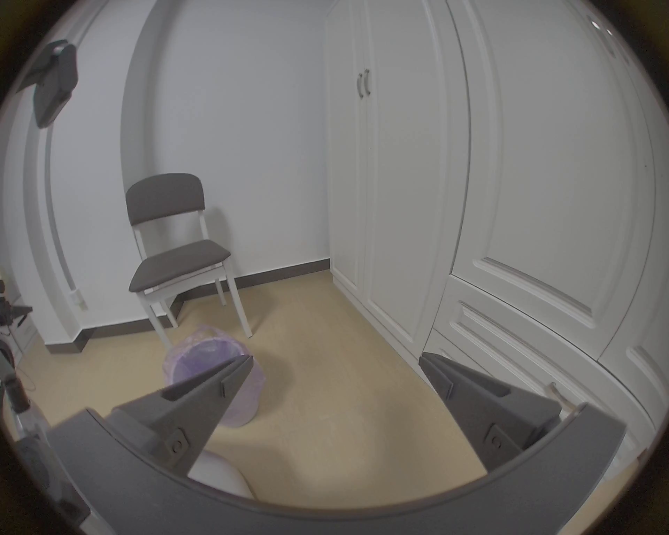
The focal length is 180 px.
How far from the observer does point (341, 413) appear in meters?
0.492

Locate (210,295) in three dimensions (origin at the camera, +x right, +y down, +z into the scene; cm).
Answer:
(-86.2, 19.6, 110.4)

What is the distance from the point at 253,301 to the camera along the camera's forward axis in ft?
3.480

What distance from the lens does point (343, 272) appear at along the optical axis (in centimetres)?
103.9

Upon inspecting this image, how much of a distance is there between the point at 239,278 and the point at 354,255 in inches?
32.24

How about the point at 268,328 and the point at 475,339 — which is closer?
the point at 475,339

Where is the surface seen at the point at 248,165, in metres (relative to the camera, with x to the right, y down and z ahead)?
(-0.511, -0.606, 0.932)

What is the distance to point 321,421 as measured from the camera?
0.465 metres

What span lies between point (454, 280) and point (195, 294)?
1.423 metres

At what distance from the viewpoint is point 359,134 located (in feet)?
2.018

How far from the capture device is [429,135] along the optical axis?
0.367 m

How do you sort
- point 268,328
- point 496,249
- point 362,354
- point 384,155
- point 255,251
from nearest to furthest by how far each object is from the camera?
point 496,249, point 384,155, point 362,354, point 268,328, point 255,251

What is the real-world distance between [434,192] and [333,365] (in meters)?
0.691

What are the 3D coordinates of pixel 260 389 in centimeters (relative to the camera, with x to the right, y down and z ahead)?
(-20.9, 34.7, 43.4)

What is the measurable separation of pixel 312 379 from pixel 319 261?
916 mm

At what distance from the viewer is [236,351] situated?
0.456 meters

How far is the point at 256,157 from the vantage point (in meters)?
0.930

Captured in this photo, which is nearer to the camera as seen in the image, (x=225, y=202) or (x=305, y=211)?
(x=225, y=202)

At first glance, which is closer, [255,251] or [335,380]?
[335,380]

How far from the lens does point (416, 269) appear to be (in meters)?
0.533

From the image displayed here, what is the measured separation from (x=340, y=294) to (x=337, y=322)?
10.18 inches

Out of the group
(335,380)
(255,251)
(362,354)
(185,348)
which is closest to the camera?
(185,348)

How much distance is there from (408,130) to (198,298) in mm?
1463
